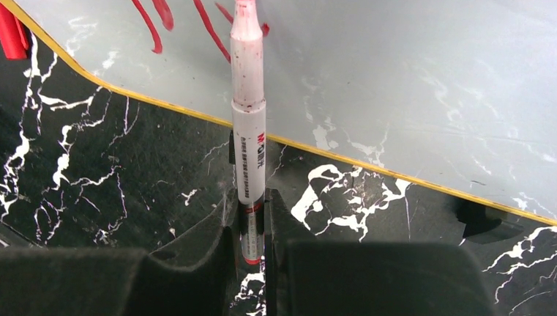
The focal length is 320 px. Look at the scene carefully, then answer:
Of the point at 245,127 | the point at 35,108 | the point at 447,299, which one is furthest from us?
the point at 35,108

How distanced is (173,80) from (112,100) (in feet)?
0.330

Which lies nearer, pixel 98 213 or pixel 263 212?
pixel 263 212

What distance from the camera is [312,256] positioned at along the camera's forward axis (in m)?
0.034

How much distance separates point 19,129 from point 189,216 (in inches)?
5.66

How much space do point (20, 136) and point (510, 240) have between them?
353 millimetres

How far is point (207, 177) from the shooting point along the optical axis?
8.72 inches

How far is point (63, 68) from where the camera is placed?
20.9 cm

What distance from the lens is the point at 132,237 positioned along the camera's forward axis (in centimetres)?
24.8

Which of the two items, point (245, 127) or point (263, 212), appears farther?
point (263, 212)

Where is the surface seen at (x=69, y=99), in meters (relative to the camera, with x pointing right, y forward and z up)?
(-0.146, 0.216, 0.041)

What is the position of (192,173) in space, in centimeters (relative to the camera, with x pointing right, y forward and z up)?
(-6.0, 22.2, -1.1)

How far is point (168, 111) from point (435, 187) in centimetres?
16.9

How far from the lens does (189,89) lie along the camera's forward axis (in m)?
0.143

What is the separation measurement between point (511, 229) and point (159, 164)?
217mm

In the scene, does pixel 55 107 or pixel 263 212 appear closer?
pixel 263 212

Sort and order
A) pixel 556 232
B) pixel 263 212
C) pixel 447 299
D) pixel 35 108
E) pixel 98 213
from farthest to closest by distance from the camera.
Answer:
pixel 98 213 → pixel 35 108 → pixel 556 232 → pixel 263 212 → pixel 447 299

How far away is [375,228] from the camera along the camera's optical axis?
0.713 feet

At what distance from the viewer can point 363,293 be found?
31 millimetres

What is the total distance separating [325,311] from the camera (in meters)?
0.030

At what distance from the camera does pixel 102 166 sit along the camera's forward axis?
230mm

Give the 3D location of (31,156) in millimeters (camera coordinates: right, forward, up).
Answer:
(-190, 236, 1)

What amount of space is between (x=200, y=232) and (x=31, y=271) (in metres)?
0.060
